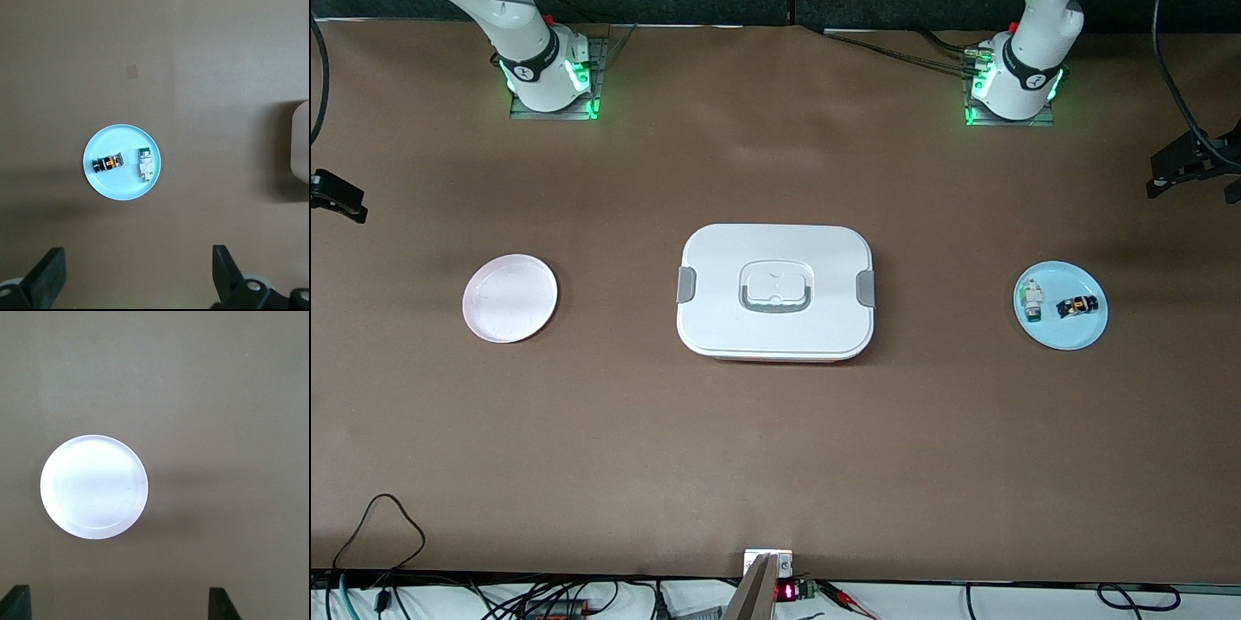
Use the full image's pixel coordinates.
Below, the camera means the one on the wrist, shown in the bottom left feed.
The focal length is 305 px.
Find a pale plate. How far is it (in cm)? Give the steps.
Pixel: (95, 487)
Opposite edges: (40, 487), (148, 487)
Apparent size = 148 - 40 = 108 px
Actual size: about 18.7 cm
Depth = focal length * actual size / apparent size = 305 * 18.7 / 108 = 52.8 cm
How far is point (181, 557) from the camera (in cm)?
57.9
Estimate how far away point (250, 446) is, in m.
0.545
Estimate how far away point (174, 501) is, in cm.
55.7
